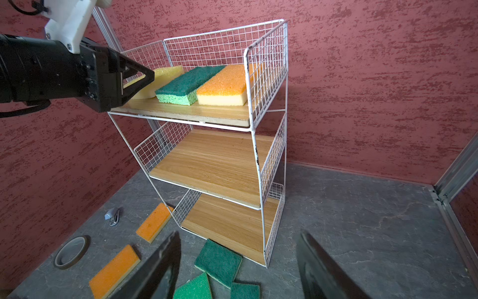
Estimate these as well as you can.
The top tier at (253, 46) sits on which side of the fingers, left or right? Confirmed: right.
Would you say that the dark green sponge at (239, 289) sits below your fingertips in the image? Yep.
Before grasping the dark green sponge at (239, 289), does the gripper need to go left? nope
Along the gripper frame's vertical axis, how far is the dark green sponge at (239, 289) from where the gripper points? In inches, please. Shift 14.8 in down.
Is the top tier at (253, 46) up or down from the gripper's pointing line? Shift up.
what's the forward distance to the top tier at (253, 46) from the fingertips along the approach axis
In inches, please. Looks like 4.7 in.
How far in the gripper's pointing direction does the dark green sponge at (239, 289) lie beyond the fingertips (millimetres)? 151 mm.
